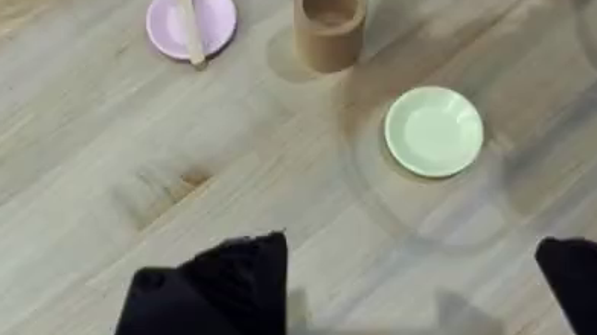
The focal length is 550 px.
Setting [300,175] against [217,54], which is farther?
[217,54]

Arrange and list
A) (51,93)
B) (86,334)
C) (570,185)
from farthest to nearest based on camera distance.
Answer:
(51,93)
(570,185)
(86,334)

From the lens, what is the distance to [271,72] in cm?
49.1

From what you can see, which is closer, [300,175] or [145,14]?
[300,175]

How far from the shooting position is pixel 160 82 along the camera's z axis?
489 mm

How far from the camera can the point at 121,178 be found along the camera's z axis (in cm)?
46.0

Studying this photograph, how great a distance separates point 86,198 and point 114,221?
32mm

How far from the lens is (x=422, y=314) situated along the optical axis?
42.0 cm

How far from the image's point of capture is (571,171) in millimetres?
458

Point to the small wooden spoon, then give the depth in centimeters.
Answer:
(189, 15), 49.9 centimeters

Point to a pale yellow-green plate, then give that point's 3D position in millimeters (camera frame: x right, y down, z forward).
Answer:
(433,130), at (112, -30, 467)

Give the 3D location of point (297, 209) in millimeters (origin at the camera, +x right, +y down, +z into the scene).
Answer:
(-1, 34, 449)

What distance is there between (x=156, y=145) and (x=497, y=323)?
0.309m

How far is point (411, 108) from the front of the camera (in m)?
0.472

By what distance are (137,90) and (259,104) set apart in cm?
10.7

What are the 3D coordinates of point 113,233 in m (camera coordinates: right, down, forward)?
(-0.150, 0.054, 0.444)

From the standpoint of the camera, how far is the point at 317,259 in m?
0.435

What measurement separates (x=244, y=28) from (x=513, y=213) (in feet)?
0.919

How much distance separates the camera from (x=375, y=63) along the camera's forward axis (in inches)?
19.42

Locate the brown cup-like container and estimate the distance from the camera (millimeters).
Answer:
(329, 23), 478 millimeters
